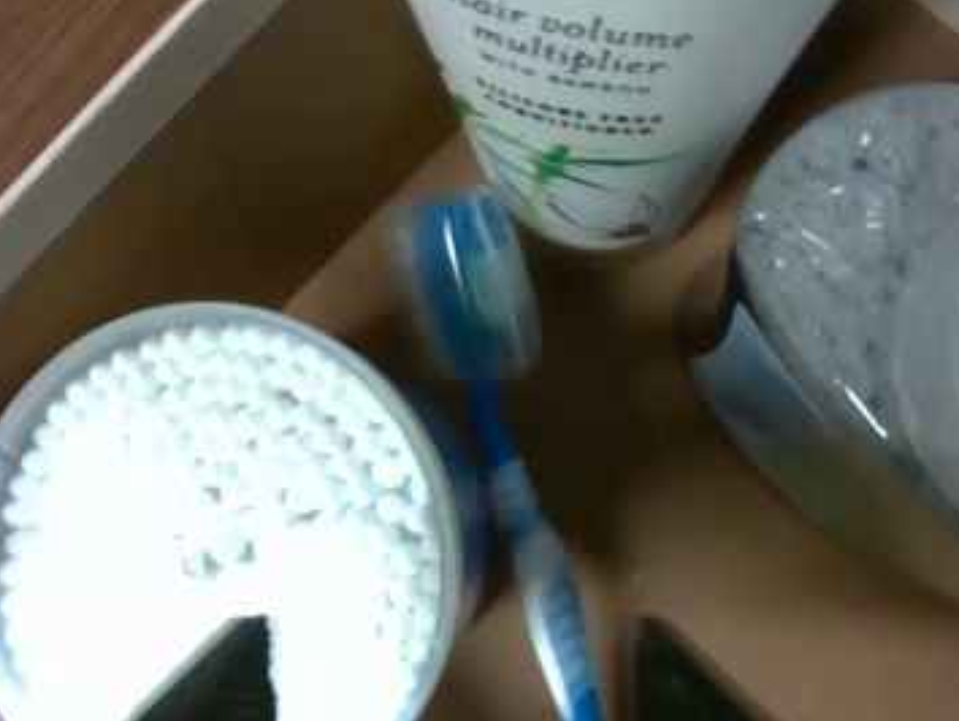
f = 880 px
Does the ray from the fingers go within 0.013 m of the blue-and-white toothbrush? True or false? False
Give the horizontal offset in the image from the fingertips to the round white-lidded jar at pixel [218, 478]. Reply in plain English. About 0.036 m to the left.
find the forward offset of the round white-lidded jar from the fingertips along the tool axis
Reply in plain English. About 0.042 m.
